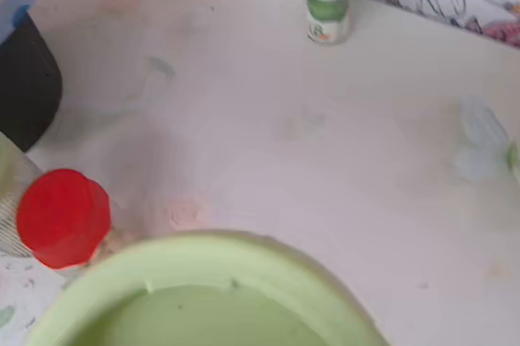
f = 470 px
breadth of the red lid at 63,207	70 mm
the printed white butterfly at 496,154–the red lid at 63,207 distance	391 mm
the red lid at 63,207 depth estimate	365 mm
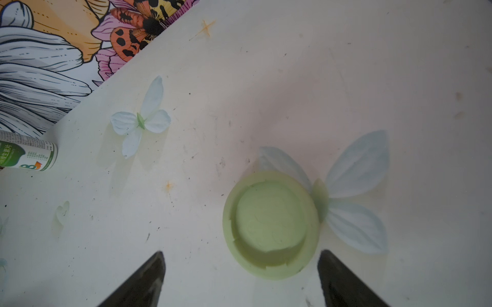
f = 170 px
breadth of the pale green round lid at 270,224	80 mm
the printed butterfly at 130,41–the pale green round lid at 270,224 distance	325 mm
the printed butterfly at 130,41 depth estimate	270 mm
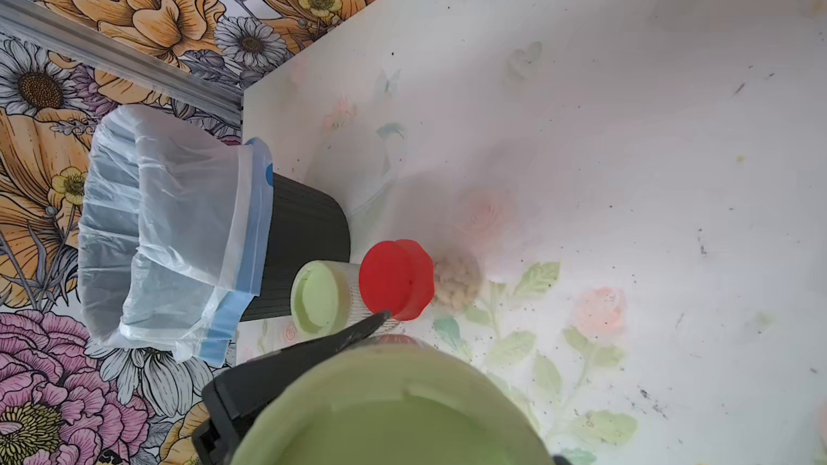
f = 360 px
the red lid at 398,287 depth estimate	317 mm
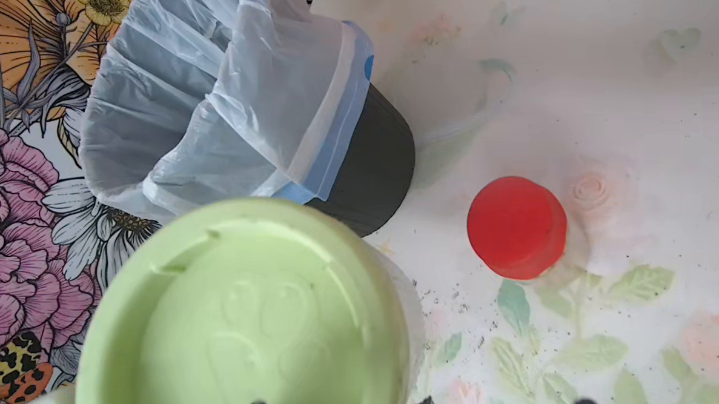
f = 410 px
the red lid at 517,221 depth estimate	293 mm
